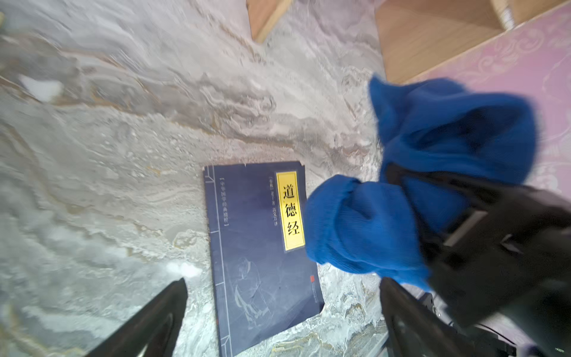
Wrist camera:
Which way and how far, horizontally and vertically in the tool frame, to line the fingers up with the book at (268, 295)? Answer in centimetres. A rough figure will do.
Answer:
2 cm to the left / 14 cm down
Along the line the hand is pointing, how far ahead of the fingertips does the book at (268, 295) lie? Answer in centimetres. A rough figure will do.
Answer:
9 cm
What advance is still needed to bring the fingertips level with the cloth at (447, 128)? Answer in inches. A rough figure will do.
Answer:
3 in
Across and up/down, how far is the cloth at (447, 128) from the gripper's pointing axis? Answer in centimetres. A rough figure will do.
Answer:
11 cm to the right / 5 cm up
